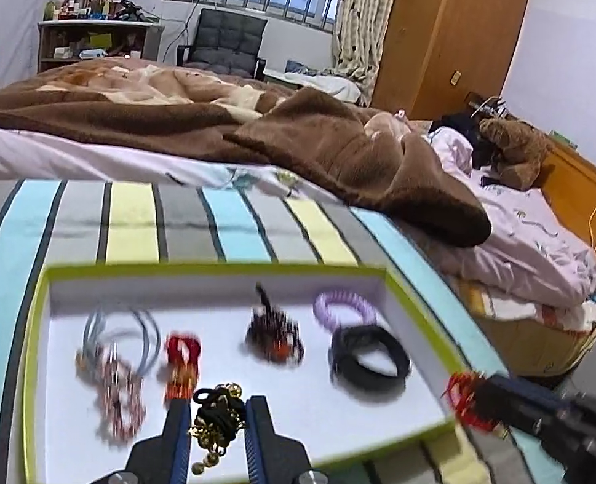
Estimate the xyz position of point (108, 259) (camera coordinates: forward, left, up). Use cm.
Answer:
(27.5, 15.0, -1.0)

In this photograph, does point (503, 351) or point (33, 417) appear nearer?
point (33, 417)

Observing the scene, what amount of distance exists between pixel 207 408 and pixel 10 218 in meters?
0.289

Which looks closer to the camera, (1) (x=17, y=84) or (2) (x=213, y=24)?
(1) (x=17, y=84)

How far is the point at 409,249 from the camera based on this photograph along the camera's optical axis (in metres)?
0.465

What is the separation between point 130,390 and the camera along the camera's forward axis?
0.179m

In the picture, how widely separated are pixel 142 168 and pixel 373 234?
340 mm

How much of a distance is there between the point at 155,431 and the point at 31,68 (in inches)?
97.79

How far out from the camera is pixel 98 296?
22.5 cm

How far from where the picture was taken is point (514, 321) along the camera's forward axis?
74.5 centimetres

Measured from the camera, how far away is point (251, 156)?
0.667 meters

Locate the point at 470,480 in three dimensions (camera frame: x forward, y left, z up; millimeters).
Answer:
(208, -132, -155)

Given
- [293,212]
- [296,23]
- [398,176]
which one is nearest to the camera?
[293,212]

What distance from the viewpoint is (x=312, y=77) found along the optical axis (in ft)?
8.166

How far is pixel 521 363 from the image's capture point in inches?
32.03

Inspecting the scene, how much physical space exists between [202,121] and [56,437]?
2.344ft

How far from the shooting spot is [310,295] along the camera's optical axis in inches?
12.16

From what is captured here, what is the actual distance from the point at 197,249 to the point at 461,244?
0.551 m

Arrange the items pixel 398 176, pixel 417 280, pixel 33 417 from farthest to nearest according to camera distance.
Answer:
pixel 398 176 → pixel 417 280 → pixel 33 417

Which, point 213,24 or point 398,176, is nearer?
point 398,176

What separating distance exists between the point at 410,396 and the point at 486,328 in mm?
572

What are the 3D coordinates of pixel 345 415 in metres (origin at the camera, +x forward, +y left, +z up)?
(0.223, -0.034, -0.108)

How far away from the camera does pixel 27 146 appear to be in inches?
18.19
